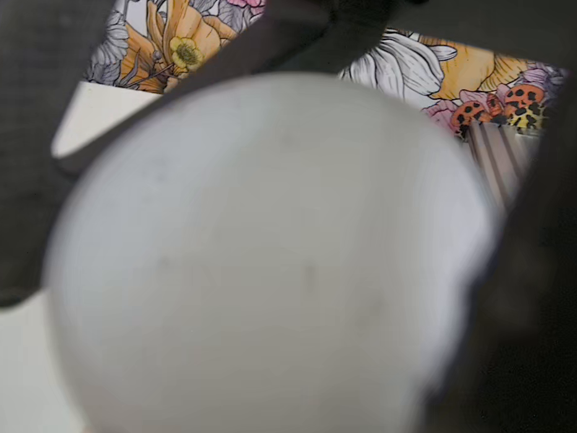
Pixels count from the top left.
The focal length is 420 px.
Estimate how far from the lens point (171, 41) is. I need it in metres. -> 0.68 m
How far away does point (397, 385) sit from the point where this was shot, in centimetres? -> 4 cm
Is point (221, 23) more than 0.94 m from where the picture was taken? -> no
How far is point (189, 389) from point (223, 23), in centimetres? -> 68 cm
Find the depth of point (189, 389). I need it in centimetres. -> 4 cm
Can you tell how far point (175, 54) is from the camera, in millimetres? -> 698 mm
